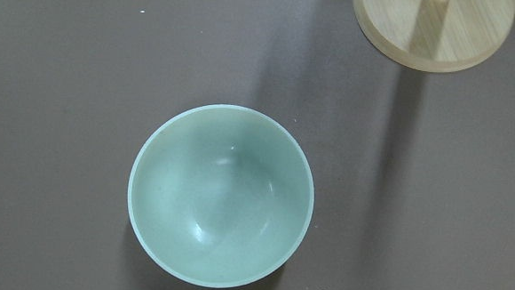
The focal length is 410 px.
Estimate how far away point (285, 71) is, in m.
0.38
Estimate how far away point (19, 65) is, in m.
0.39
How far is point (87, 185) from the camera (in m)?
0.36
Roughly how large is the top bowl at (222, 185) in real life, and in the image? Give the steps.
Physical size ≈ 13.4 cm
Edges: (128, 196), (312, 196)
Apparent size = 312 - 128 = 184 px
